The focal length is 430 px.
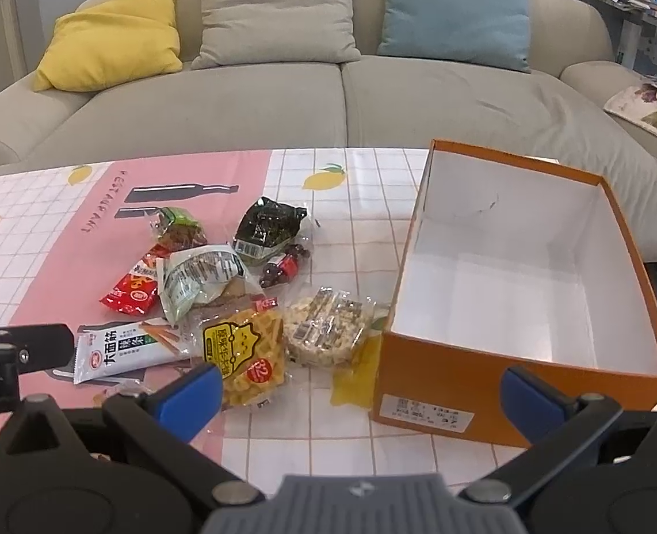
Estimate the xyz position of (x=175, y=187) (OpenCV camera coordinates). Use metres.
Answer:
(-0.230, -0.117, 0.610)

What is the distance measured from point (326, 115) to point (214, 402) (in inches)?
30.53

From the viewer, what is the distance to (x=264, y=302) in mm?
372

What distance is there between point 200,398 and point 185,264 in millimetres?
303

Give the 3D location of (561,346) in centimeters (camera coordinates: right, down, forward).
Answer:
(23.3, 8.1, 38.2)

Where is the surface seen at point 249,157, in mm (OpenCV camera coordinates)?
(-130, -176, 676)

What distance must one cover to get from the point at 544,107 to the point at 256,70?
27.36 inches

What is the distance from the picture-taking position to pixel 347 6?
3.530 ft

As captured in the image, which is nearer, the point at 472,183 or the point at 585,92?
the point at 472,183

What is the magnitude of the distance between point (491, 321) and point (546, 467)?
1.237 feet

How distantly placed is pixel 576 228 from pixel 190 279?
1.471 ft

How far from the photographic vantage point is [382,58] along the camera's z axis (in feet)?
3.511

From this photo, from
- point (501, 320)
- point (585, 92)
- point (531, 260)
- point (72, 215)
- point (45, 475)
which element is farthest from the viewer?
point (585, 92)

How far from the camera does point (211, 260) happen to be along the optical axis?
1.295ft

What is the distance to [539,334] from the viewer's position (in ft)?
1.301

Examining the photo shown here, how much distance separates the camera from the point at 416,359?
0.868ft

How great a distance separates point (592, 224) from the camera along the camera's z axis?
1.431ft

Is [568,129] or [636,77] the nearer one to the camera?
[568,129]

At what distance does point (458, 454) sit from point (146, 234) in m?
0.446

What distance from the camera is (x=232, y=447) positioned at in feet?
1.047

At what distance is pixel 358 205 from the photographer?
1.871ft

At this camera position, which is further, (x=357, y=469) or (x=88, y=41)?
(x=88, y=41)

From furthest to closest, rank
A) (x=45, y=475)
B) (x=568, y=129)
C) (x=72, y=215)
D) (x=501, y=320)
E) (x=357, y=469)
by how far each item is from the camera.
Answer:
(x=568, y=129)
(x=72, y=215)
(x=501, y=320)
(x=357, y=469)
(x=45, y=475)
